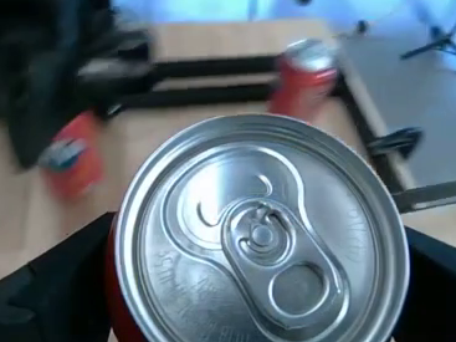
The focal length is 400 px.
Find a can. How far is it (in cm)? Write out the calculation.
Pixel: (308, 59)
Edges: (278, 72), (333, 85)
Apparent size = √((333 - 278)² + (85 - 72)²) = 57 px
Physical size ≈ 6.3 cm
Depth = focal length · physical size / apparent size = 400 · 6.3 / 57 = 44.2 cm
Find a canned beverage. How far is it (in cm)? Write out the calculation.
Pixel: (259, 261)
Edges: (109, 248), (406, 248)
Apparent size = 406 - 109 = 297 px
Physical size ≈ 6.0 cm
Depth = focal length · physical size / apparent size = 400 · 6.0 / 297 = 8.1 cm
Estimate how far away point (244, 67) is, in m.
0.575
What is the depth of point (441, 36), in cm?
206.3
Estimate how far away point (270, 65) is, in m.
0.581
